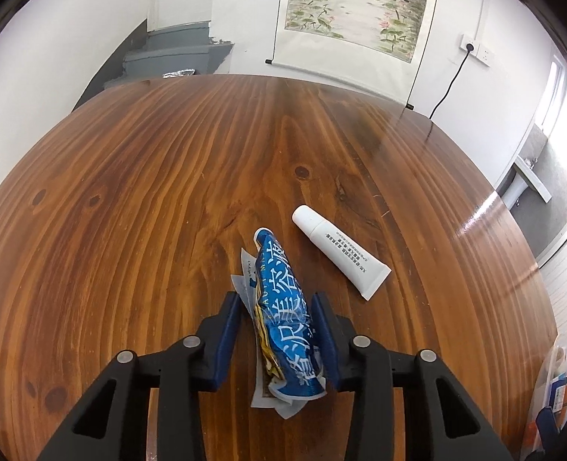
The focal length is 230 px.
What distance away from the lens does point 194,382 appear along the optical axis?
0.057 m

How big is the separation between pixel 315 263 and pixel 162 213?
12.3 cm

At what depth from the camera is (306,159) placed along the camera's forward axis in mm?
236

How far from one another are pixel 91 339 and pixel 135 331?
35 mm

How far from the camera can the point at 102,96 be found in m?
0.372

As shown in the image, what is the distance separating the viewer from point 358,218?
0.190 m

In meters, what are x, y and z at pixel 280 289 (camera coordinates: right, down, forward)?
(-0.001, 0.026, 0.100)

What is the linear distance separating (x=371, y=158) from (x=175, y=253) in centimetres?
24.5

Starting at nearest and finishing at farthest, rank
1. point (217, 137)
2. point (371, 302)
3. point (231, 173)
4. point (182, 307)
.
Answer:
point (182, 307) → point (371, 302) → point (231, 173) → point (217, 137)

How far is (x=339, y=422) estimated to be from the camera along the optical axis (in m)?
0.090

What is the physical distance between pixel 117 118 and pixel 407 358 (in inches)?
17.75

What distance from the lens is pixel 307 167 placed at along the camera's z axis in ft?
0.742

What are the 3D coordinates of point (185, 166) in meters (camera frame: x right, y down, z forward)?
(-0.094, -0.063, 0.203)

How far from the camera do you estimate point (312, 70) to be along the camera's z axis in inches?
38.10

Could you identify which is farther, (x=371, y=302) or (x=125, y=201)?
(x=125, y=201)

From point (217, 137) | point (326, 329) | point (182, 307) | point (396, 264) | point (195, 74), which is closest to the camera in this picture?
point (326, 329)

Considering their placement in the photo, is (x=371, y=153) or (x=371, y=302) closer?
(x=371, y=302)

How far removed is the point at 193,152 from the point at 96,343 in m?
0.199

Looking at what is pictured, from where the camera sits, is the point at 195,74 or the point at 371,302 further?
the point at 195,74

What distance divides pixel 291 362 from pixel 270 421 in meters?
0.046

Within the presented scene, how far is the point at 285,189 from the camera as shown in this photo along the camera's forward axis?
0.199 m

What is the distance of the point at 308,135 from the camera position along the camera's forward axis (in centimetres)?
27.6

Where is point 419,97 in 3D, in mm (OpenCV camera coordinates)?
(645, -631, 809)
